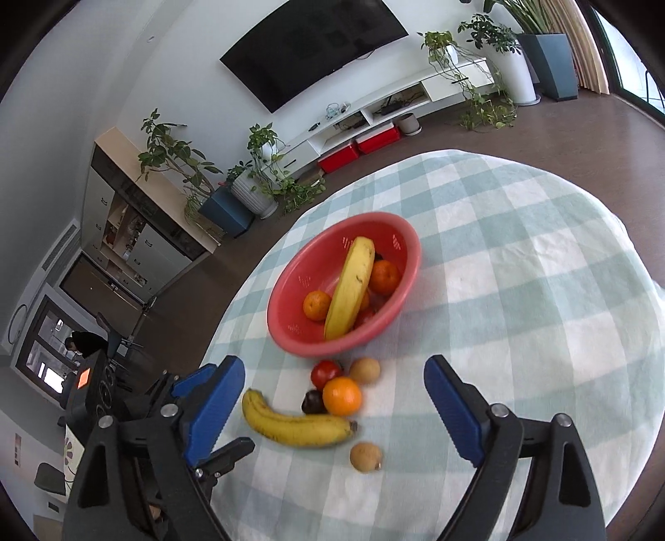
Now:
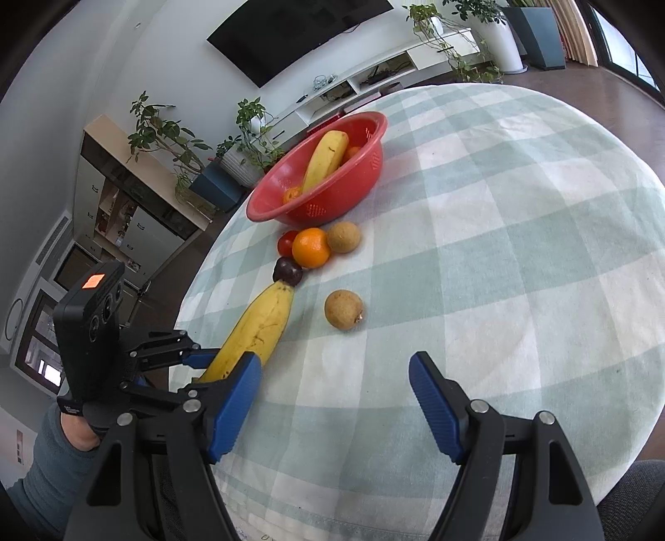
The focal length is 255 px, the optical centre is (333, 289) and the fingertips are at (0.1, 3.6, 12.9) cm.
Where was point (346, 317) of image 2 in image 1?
[368, 467]
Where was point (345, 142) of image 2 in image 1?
[372, 263]
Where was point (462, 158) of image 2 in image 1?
[490, 296]
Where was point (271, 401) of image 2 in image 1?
[301, 505]
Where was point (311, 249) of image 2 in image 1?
[342, 400]
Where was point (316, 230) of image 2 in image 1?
[347, 380]
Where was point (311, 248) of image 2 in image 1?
[342, 400]
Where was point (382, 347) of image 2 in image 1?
[394, 488]
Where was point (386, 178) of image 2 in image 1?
[411, 305]
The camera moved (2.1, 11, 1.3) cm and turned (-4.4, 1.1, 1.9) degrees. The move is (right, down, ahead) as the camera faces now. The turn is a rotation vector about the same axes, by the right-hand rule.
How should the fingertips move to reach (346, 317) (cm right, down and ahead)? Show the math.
Match in image 1: (368, 467)
Lens distortion: too large to triangulate
Depth by eye ≈ 16.3 cm
Right of the camera = (x − centre x) × depth ÷ focal length = (346 − 333) × 16.3 ÷ 255 = 0.8 cm
Down from the camera = (y − centre y) × depth ÷ focal length = (317 − 289) × 16.3 ÷ 255 = 1.8 cm
Offset = (right, down, depth) − fingertips = (0.8, 1.8, 16.3) − (0.1, 3.6, 12.9) = (0.7, -1.8, 3.4) cm
If I closed now, would that point be between the fingertips? no
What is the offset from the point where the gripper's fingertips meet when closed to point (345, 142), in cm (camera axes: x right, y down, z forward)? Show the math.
Match in image 1: (372, 263)
Lens distortion: too large to triangulate
Depth by eye ≈ 24.3 cm
Right of the camera ≈ 1.3 cm
Down from the camera ≈ -15.9 cm
Offset = (right, down, depth) − fingertips = (1.3, -15.9, 24.3) − (0.1, 3.6, 12.9) = (1.2, -19.5, 11.4) cm
If I closed now, would that point be between the fingertips? no
